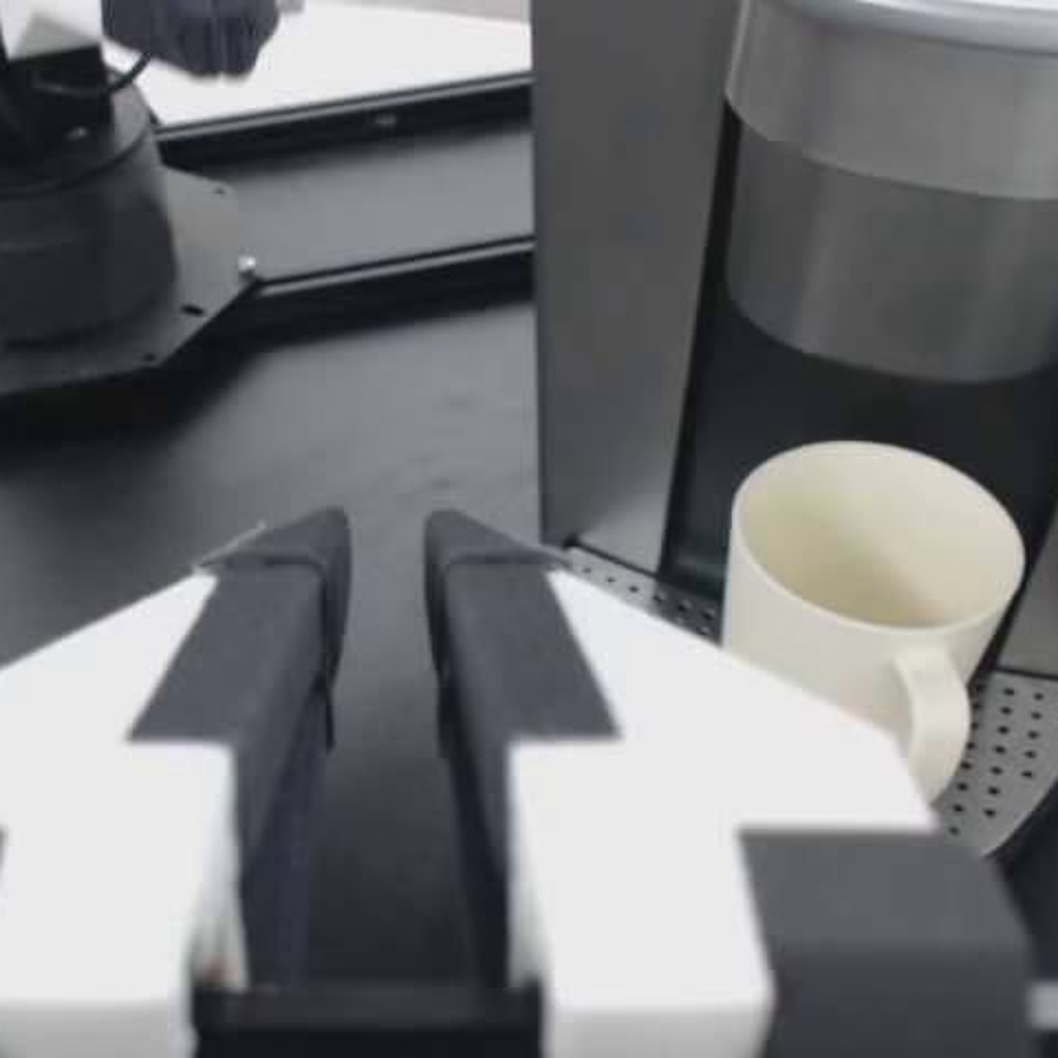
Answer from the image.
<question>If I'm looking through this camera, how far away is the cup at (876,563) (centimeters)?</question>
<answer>44.7 centimeters</answer>
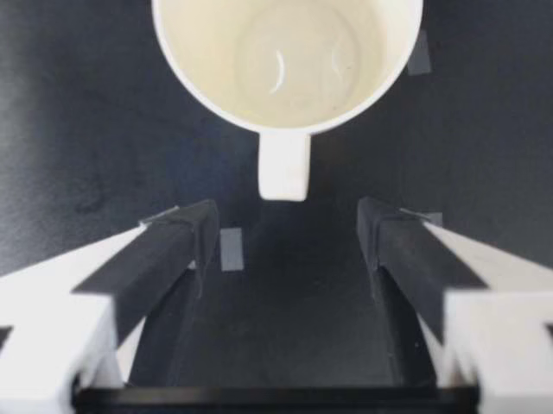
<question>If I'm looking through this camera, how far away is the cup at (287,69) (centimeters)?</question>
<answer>24.5 centimeters</answer>
